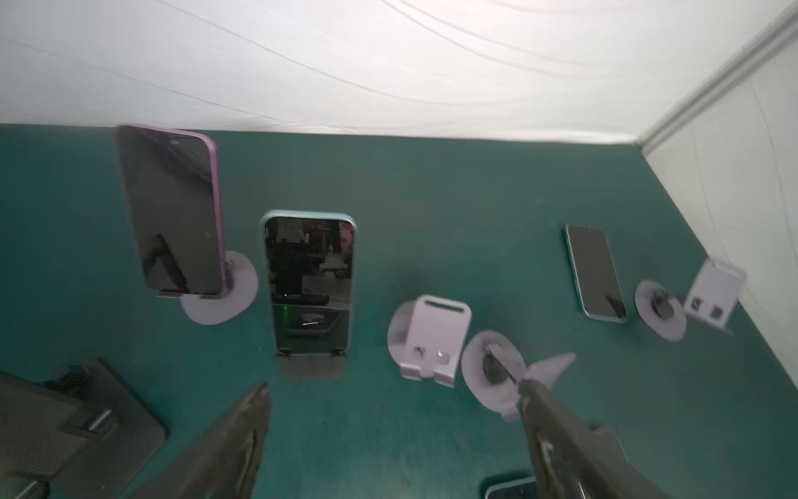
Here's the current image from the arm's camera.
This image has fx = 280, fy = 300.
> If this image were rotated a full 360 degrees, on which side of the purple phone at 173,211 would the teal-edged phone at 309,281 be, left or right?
right
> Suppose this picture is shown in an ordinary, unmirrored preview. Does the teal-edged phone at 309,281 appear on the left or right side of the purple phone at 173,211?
right
